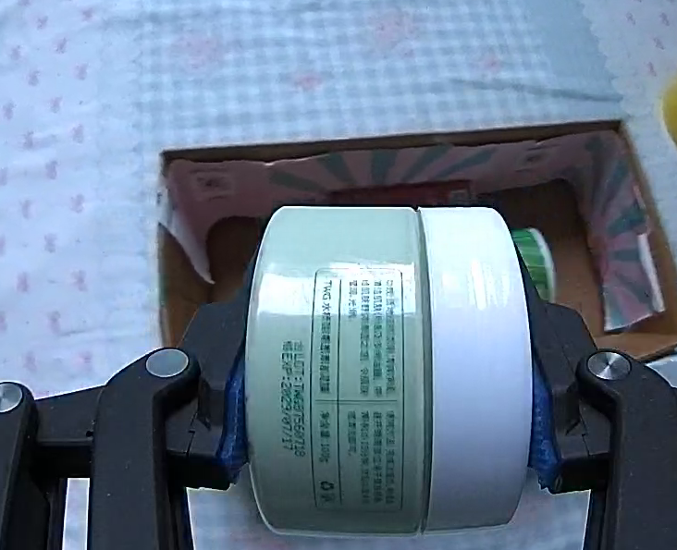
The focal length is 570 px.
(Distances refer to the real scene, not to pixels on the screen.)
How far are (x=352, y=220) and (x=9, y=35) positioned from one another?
484 mm

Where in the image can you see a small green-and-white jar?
[534, 256]

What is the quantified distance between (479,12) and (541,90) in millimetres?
92

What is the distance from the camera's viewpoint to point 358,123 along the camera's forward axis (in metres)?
0.432

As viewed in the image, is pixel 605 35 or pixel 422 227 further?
pixel 605 35

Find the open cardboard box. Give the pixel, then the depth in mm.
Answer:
[645,233], 338 mm

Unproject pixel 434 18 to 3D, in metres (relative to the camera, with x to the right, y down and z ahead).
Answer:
(0.083, -0.222, 0.454)

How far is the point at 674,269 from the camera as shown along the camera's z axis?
32.3 cm

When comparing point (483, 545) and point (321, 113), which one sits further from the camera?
point (321, 113)

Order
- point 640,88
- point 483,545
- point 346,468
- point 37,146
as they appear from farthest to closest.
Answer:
1. point 640,88
2. point 37,146
3. point 483,545
4. point 346,468

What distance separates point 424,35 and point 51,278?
0.364 m

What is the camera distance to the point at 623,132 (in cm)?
34.4

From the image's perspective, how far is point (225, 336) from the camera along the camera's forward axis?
99 millimetres

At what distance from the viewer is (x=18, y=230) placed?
395mm

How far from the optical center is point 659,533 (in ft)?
0.178

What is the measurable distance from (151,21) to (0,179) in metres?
0.189

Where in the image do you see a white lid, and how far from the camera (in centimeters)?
[474,372], 8.4 centimeters

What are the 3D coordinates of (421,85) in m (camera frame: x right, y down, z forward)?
(0.067, -0.153, 0.441)

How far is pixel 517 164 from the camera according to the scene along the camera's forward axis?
14.91 inches

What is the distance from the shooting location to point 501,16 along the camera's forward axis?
46.0 centimetres
